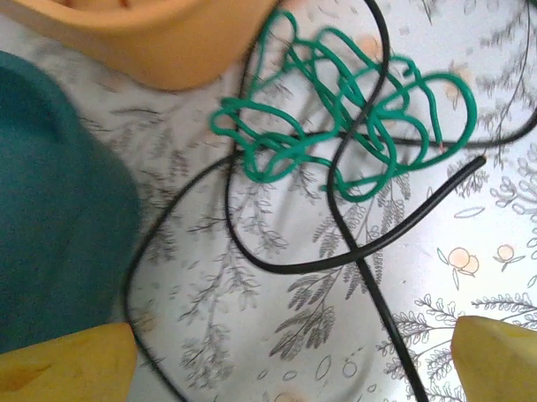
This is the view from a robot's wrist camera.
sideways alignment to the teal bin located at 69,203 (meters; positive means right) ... -0.067
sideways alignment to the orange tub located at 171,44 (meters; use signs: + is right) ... -0.047
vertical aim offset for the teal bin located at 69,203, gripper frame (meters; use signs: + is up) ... 0.029
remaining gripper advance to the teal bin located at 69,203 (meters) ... 0.024
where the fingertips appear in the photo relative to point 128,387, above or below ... above
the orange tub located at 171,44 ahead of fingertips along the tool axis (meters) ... 0.079
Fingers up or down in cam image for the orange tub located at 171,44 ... up
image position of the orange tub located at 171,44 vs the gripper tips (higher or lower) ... higher
